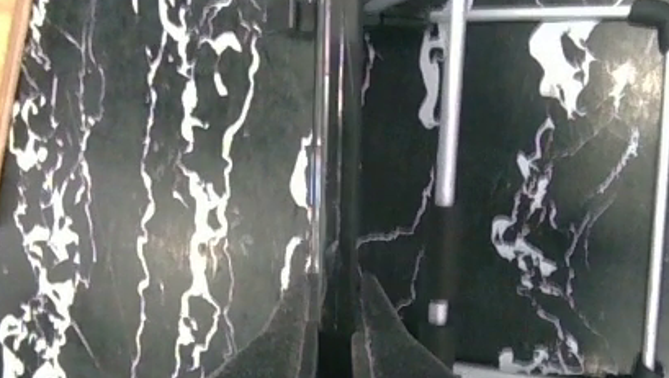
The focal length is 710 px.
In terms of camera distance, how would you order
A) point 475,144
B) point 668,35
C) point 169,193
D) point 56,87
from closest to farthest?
point 668,35 → point 475,144 → point 169,193 → point 56,87

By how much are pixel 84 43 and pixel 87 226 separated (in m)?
0.101

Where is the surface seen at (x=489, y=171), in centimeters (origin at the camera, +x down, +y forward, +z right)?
(-0.8, 29.8, 6.6)

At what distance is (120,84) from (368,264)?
0.168 meters

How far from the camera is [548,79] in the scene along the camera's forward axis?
28.5 centimetres

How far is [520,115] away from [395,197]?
0.066m

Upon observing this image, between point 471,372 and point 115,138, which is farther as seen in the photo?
point 115,138

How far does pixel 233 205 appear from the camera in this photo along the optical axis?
0.357 metres

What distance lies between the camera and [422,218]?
31.4 centimetres

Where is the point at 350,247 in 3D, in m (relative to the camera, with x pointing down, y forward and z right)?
(0.009, 0.114, 0.003)

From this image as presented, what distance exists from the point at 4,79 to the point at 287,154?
184 millimetres

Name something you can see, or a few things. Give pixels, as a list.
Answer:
- wire stand (661, 189)

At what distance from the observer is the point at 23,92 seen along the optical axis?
0.414 meters

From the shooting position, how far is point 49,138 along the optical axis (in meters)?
0.407

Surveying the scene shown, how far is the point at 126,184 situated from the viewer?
38.5cm

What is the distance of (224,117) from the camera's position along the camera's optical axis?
354mm

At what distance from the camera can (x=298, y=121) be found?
33.7cm

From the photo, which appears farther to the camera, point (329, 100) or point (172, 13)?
point (172, 13)
